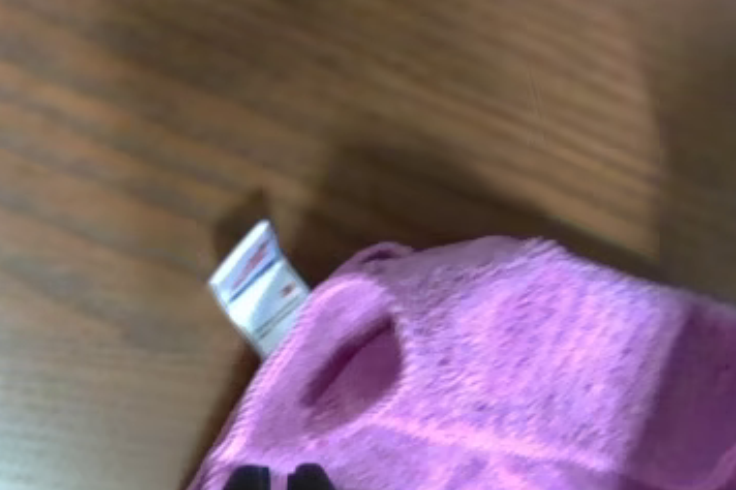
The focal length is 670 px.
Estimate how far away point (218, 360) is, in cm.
18.8
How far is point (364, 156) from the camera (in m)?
0.19
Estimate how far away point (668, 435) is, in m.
0.21
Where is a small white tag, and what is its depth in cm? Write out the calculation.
Location: (259, 290)
Edges: (232, 319), (289, 262)
Span in pixels = √((289 - 232)² + (319 - 262)²) = 81 px
Actual span ≈ 2.2 cm
Distance = focal length · actual span / span in pixels = 670 · 2.2 / 81 = 18.2 cm
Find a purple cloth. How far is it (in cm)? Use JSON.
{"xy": [600, 445], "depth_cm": 20.8}
